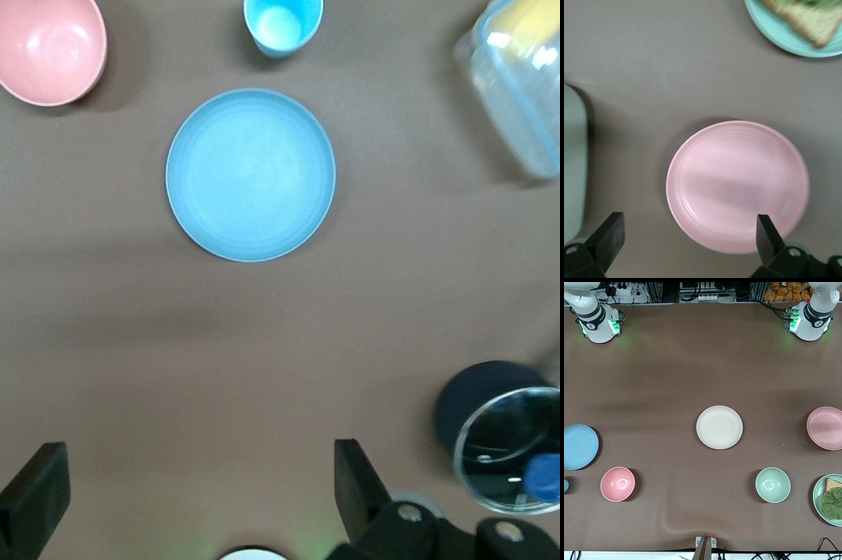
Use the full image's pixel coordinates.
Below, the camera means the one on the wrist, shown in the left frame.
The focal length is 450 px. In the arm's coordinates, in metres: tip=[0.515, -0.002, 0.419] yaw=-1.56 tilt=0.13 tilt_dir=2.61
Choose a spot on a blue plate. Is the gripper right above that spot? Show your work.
Blue plate: at (251, 174)
Going straight down, the gripper lands at: (242, 255)
Gap right in the picture ≈ 0.010 m
Gap up in the picture ≈ 0.098 m
Picture right, in the arm's axes = (cos(yaw), sin(yaw)) = (cos(-1.56), sin(-1.56)) = (0.011, -1.000)
Picture up, in the arm's axes = (-sin(yaw), cos(yaw)) = (1.000, 0.011)
Move = gap right · picture right + gap up · picture up = 0.010 · (0.011, -1.000) + 0.098 · (1.000, 0.011) = (0.098, -0.009) m
New position = tip + move = (0.515, -0.002) + (0.098, -0.009) = (0.613, -0.011) m
Length of the move = √(0.098² + (-0.009)²) = 0.098 m
Lined up (within 0.02 m)? 0.098 ≥ 0.02, so no
